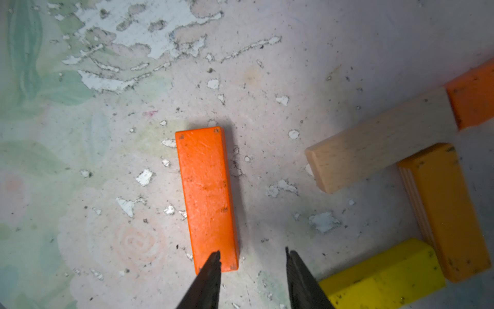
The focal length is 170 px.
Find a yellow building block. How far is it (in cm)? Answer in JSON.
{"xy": [398, 276], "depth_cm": 11.7}
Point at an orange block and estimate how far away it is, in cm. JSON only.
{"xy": [201, 146], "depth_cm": 10.7}
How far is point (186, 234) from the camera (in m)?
0.126
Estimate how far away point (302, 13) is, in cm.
11.5
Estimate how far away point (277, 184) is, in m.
0.124
